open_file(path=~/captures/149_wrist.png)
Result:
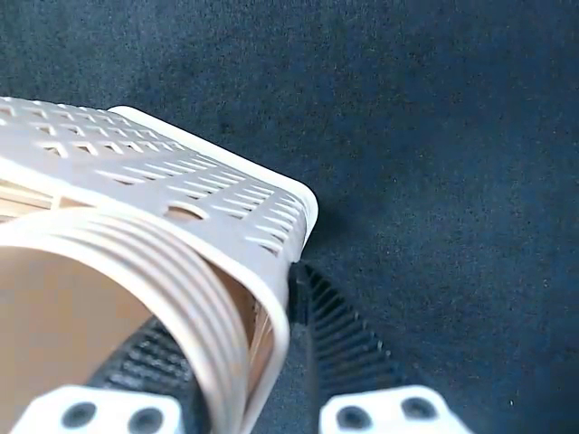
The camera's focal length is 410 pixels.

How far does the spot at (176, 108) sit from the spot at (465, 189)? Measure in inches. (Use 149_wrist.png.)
Roughly 6.4 inches.
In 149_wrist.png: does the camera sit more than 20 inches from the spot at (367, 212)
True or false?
False.
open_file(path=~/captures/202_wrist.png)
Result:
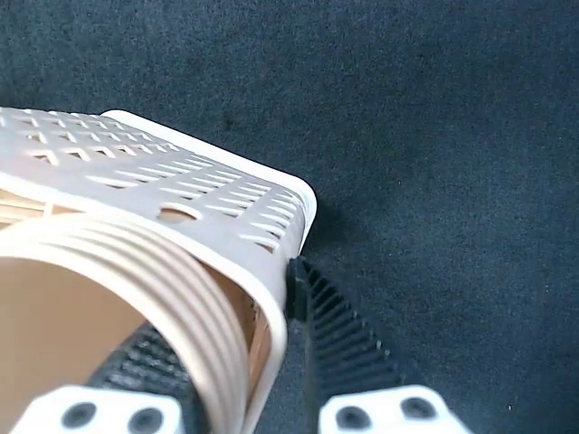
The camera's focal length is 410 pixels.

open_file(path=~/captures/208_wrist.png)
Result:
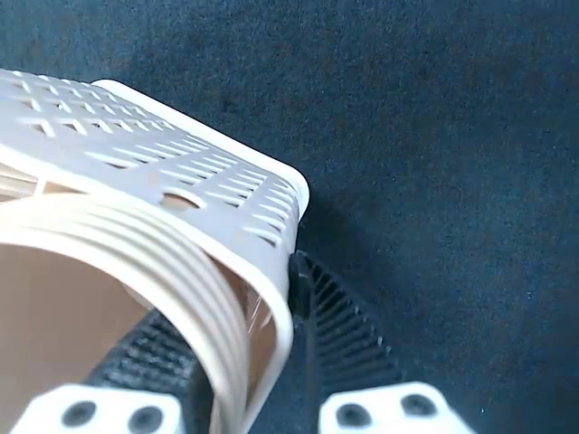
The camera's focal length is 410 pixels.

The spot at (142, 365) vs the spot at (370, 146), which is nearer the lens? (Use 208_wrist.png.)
The spot at (142, 365) is nearer.
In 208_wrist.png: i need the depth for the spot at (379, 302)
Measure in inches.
Roughly 9.0 inches from the viewpoint.
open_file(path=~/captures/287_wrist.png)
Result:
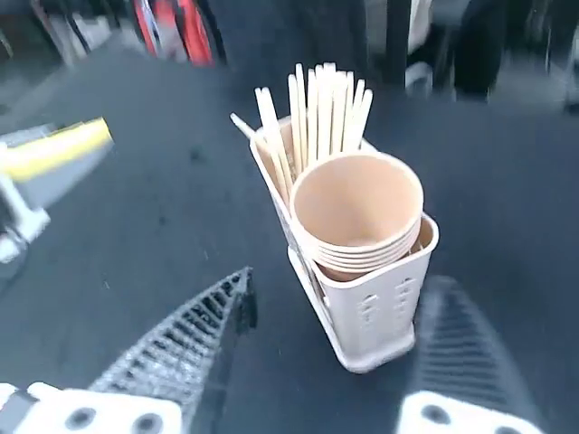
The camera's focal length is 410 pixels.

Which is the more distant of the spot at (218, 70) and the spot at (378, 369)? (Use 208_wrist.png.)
The spot at (218, 70), by depth.
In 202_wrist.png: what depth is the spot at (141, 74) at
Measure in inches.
8.8 inches, roughly.
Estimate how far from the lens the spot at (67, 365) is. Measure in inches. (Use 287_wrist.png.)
I'd estimate 15.6 inches.
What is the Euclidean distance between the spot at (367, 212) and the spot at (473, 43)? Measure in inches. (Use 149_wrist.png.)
It's about 3.9 inches.
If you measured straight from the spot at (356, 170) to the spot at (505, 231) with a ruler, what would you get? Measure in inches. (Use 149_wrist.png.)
Roughly 3.4 inches in a straight line.
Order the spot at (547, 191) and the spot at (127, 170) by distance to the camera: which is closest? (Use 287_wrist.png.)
The spot at (547, 191) is the nearer one.
